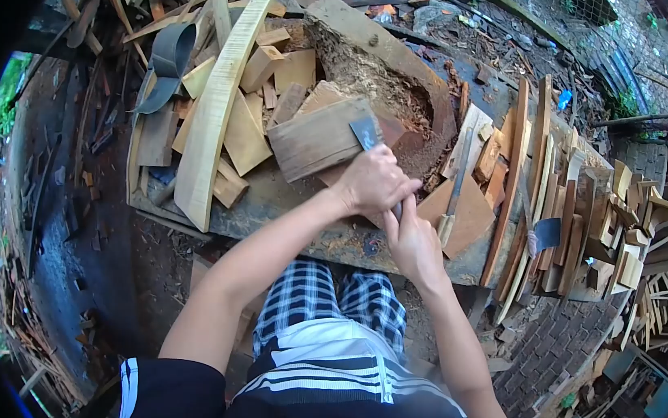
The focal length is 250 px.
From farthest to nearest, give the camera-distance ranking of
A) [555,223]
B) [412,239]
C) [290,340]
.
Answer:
1. [555,223]
2. [290,340]
3. [412,239]

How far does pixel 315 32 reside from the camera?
0.438 metres

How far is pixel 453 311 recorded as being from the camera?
292mm

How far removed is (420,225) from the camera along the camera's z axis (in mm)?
339

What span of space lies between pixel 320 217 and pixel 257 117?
368 mm

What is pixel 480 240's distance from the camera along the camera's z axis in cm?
64.0

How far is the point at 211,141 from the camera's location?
1.646ft

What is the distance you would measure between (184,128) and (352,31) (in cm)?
43.3

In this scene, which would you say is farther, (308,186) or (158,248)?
(158,248)

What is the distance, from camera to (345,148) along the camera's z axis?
401 millimetres

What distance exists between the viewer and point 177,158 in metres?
0.576

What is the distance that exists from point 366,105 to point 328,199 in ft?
0.596

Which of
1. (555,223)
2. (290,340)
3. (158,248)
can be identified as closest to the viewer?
(290,340)

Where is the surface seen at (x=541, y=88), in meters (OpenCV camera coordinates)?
(0.691, -0.430, 0.553)

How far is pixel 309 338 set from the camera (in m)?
0.368

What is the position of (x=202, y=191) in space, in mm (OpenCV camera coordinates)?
(-314, -45, 533)

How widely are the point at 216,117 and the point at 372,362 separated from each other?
54.5 cm

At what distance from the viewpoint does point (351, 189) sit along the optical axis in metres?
0.359

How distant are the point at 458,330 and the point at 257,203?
522mm

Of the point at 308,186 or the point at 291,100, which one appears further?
the point at 308,186

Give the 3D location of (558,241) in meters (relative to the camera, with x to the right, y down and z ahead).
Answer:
(0.711, 0.092, 0.548)

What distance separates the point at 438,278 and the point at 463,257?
40.7 cm

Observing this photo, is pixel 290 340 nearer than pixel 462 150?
Yes
